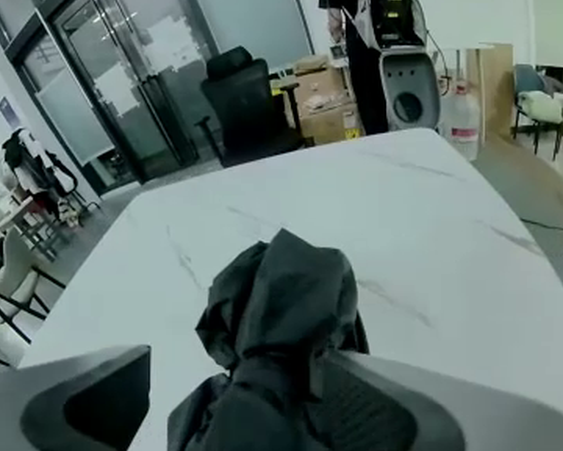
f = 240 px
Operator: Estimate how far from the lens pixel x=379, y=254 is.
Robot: 0.8ft.
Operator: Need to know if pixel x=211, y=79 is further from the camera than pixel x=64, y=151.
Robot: No.
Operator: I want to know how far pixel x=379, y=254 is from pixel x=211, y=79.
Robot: 6.2ft.
